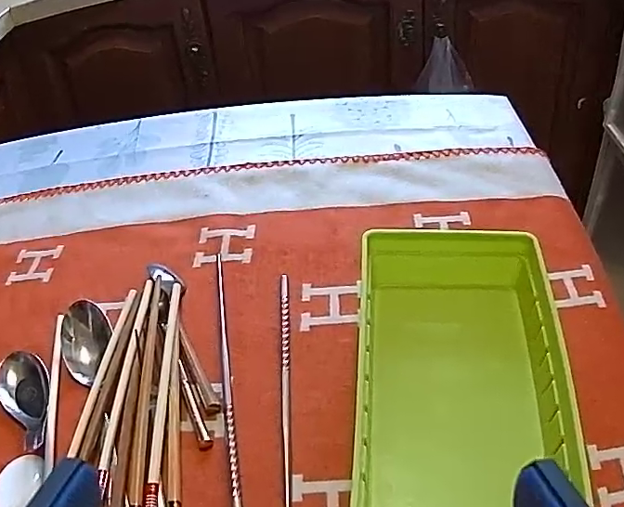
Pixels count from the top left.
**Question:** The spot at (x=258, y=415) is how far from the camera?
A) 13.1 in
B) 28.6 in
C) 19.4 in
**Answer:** A

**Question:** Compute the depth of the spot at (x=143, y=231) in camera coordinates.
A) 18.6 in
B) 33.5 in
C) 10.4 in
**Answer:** A

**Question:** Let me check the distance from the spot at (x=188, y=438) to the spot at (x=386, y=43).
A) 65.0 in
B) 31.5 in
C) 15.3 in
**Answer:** B

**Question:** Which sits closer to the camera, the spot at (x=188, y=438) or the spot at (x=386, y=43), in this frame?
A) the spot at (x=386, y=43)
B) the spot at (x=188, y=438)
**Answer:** B

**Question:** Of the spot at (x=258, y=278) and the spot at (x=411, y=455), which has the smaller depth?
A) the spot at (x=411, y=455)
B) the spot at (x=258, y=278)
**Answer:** A

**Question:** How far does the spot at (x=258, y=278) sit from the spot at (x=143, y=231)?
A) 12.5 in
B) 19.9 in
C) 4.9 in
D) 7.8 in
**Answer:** C

